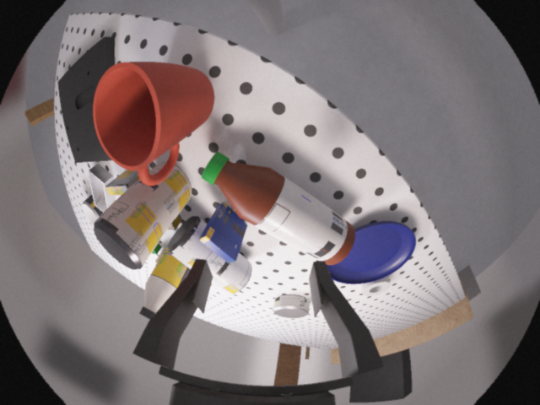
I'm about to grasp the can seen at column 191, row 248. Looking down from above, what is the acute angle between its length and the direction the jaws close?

approximately 54 degrees

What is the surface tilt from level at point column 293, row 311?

approximately 2 degrees

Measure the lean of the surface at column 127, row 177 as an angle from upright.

approximately 0 degrees

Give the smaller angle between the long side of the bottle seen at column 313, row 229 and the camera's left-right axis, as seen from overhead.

approximately 33 degrees

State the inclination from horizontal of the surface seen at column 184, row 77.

approximately 87 degrees

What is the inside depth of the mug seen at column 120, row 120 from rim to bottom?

approximately 79 mm

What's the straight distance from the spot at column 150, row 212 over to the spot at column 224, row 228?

approximately 87 mm

